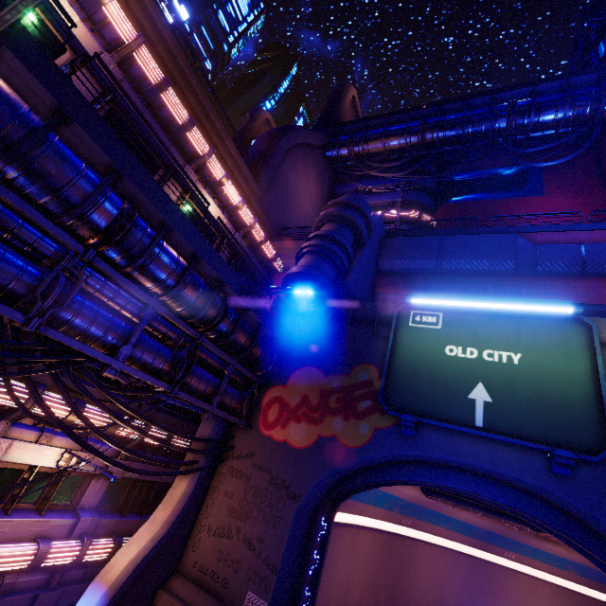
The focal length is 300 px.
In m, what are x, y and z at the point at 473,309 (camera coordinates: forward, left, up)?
(14.03, -7.91, -0.29)

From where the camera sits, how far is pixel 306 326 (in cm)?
1784

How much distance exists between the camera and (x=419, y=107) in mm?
33344

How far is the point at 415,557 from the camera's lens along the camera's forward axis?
26516 millimetres

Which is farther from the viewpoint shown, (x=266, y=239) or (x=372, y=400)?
(x=266, y=239)

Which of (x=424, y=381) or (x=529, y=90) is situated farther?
(x=529, y=90)

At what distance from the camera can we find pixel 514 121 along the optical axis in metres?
28.8

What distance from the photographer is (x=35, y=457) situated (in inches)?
433

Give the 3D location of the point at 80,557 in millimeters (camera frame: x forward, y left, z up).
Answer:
(12031, 8854, -10095)

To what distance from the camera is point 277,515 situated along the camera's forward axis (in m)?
12.9

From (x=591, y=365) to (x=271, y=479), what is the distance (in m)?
13.7

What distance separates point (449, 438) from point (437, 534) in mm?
23875

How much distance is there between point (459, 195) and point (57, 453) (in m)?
38.6

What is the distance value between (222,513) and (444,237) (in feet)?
64.6

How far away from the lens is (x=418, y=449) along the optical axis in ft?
40.8

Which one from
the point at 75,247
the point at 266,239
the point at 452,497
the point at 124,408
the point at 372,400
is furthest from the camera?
the point at 266,239

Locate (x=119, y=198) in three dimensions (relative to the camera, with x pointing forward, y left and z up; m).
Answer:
(8.69, 5.25, 3.00)

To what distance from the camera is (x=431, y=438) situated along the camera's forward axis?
1246 centimetres

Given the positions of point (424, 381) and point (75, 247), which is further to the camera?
point (424, 381)

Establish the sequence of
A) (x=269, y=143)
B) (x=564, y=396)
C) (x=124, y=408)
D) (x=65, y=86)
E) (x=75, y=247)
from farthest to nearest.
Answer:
(x=269, y=143)
(x=564, y=396)
(x=124, y=408)
(x=75, y=247)
(x=65, y=86)

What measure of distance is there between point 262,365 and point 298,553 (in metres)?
8.29

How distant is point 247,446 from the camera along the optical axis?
15109 mm

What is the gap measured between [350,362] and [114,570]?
12.3 m
